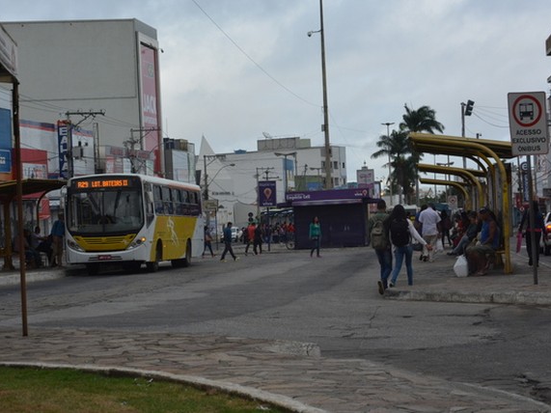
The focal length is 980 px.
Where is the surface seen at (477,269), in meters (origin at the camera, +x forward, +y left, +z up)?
(21.70, -4.47, -1.40)

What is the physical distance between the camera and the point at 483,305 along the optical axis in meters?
16.1

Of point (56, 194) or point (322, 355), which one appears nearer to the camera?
point (322, 355)

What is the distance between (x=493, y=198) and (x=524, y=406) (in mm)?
16707

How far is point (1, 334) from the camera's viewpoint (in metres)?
12.8

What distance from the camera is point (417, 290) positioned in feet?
59.0

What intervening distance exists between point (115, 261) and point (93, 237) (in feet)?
3.32

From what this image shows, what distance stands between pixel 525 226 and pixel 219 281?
26.5ft

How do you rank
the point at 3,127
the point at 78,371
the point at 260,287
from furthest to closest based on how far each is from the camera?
the point at 3,127
the point at 260,287
the point at 78,371

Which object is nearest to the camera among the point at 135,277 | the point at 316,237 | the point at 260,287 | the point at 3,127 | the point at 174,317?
the point at 174,317

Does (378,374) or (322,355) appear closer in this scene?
(378,374)

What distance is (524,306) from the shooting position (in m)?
15.6

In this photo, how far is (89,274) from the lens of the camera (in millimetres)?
32415

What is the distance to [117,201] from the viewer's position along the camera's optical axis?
30976 mm

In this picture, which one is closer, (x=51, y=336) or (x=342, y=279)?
(x=51, y=336)

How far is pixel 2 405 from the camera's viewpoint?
6796 mm

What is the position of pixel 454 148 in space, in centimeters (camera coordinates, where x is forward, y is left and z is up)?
(2317, -422, 138)

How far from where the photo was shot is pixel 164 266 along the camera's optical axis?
1490 inches

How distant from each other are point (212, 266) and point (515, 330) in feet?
77.1

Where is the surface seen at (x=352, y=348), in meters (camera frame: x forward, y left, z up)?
(11.42, -0.90, -1.66)

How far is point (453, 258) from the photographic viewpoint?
3240 cm

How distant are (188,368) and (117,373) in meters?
0.91

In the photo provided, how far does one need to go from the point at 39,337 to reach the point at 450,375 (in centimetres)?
551
